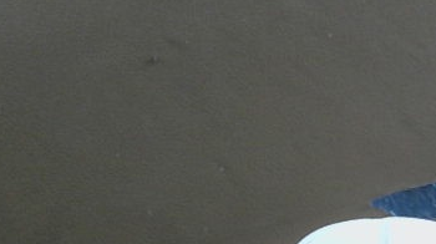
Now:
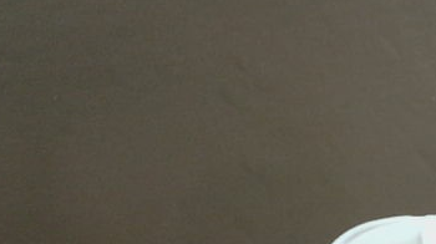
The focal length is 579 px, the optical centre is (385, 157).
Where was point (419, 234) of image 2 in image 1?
moved
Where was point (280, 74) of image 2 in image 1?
out of view
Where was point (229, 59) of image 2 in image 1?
out of view
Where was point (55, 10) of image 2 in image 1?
out of view
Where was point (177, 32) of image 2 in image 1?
out of view
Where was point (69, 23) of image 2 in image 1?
out of view
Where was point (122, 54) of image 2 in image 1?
out of view
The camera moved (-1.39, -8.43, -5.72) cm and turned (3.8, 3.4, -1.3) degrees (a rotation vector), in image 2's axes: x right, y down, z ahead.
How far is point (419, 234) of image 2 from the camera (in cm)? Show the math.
In image 1: it moved, so can't triangulate
Depth ~ 13.5 cm
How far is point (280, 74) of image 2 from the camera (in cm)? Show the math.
In image 1: out of view, so can't triangulate
Depth ~ 23.0 cm
